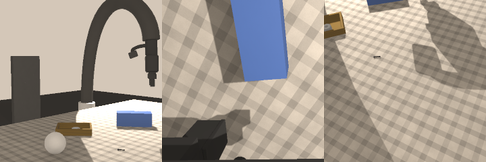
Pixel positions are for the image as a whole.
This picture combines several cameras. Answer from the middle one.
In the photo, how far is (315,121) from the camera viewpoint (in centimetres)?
26.5

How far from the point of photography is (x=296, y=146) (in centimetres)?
28.6

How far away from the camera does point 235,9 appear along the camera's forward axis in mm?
198

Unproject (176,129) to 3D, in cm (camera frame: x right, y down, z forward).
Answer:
(-9.4, 7.2, 32.5)

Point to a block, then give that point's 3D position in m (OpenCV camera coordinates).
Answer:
(256,4), at (0.014, -0.071, 0.191)

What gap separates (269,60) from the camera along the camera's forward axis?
0.204m

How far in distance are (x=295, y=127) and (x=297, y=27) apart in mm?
138

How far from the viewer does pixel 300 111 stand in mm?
266

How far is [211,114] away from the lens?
30.2 cm

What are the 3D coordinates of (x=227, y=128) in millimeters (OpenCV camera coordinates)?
(-21, 70, 304)

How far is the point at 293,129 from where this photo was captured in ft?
0.911

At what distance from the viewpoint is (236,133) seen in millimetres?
303
